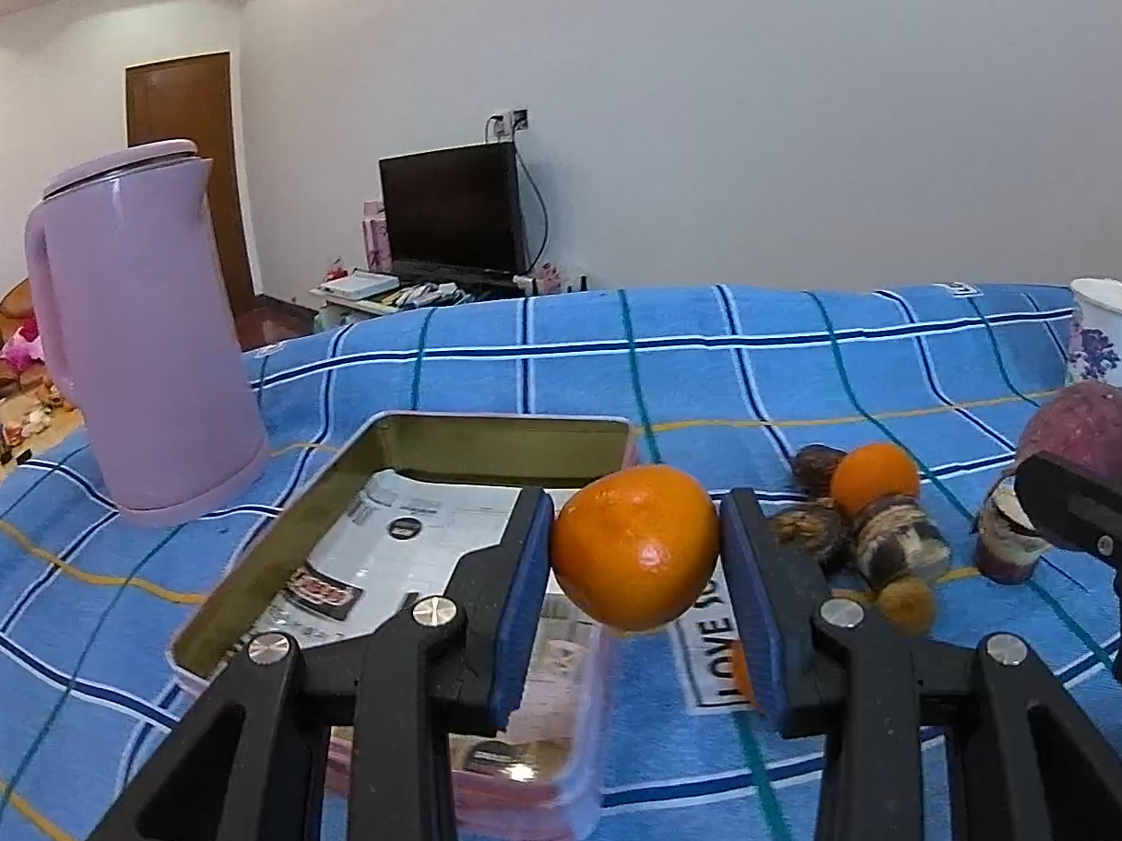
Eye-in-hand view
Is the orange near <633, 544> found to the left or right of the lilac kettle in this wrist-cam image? right
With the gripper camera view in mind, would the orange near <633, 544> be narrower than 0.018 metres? no
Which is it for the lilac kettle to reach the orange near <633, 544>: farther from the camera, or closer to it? closer
